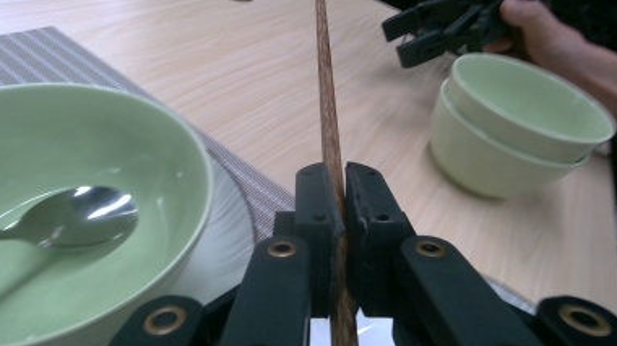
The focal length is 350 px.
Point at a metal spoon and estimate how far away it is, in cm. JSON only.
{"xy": [83, 218], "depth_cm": 17.6}
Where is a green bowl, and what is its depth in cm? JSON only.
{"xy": [54, 137], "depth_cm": 17.6}
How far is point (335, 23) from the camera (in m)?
0.509
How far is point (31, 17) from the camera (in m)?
0.335
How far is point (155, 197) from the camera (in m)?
0.189
